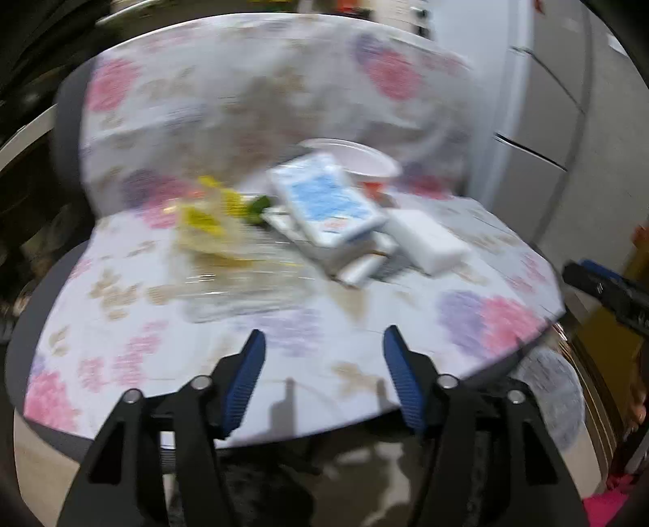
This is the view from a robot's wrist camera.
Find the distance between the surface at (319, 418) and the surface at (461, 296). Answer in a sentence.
It comes to 19.2 centimetres.

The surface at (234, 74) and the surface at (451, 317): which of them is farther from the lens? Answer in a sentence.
My answer is the surface at (234, 74).

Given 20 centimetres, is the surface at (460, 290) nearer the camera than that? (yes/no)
no

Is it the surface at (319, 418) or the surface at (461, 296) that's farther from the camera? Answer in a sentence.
That's the surface at (461, 296).

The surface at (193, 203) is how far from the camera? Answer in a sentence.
I'd say 25.1 centimetres.

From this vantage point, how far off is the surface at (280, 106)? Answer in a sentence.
The surface at (280, 106) sits about 31.5 centimetres away.

